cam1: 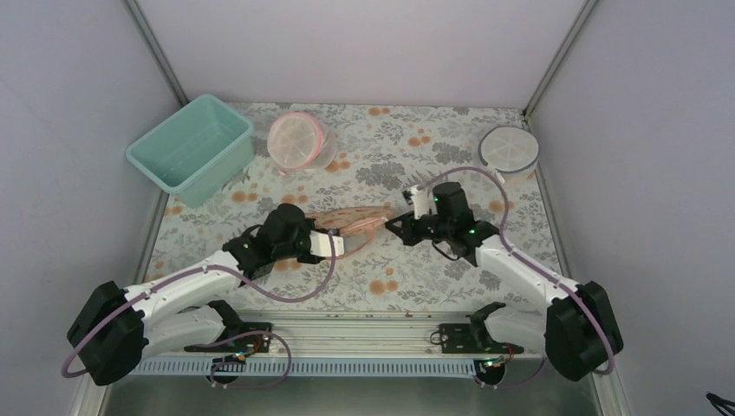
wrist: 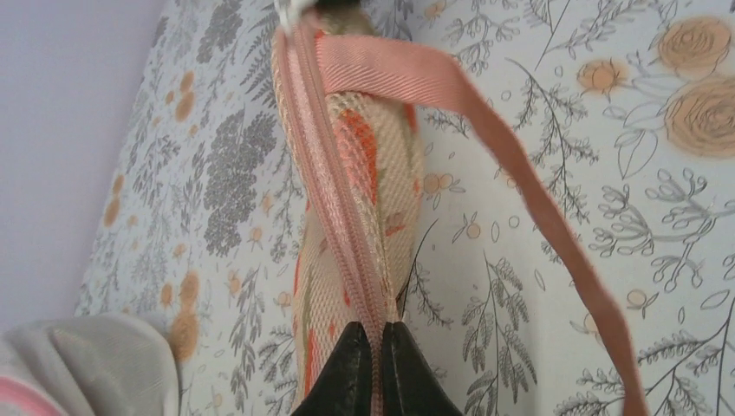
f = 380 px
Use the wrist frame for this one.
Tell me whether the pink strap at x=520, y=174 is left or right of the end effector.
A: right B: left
A
